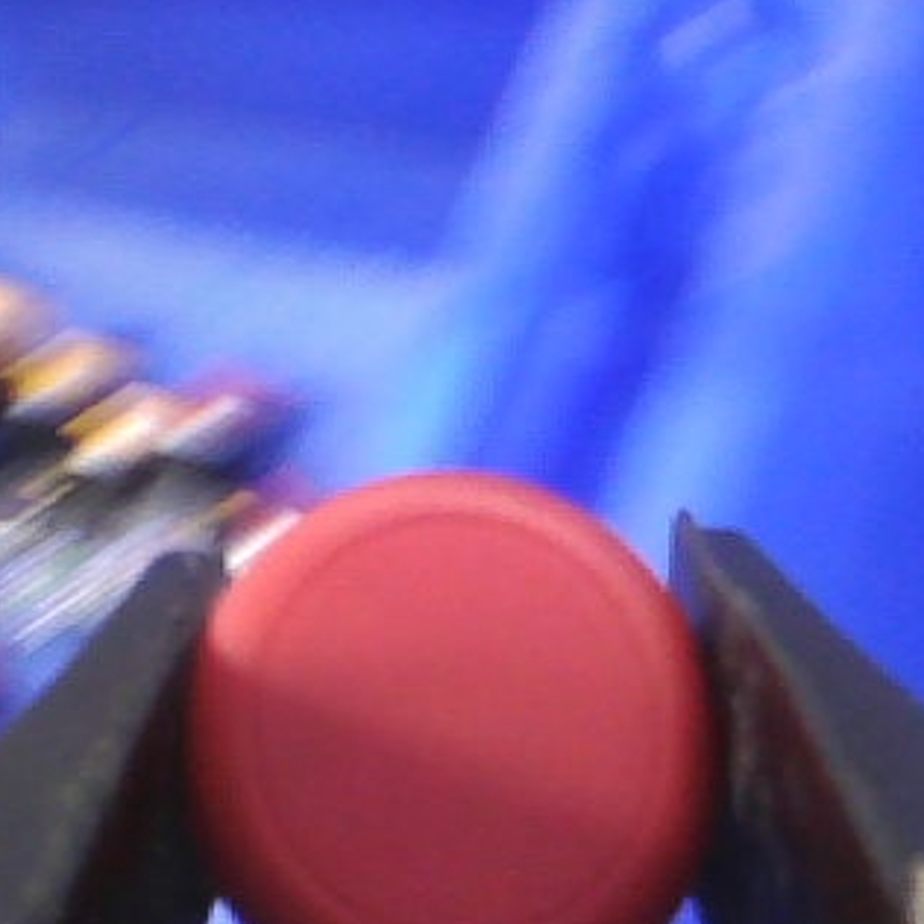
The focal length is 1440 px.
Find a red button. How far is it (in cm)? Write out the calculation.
Position in the image: (453, 720)
Opposite edges: (192, 731), (711, 731)
Size in the image = 711 − 192 = 519 px
True size ≈ 3.5 cm
Depth = focal length × true size / size in the image = 1440 × 3.5 / 519 = 9.7 cm
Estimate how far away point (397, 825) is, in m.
0.095
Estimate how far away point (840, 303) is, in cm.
25.1
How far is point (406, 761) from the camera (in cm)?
9.7
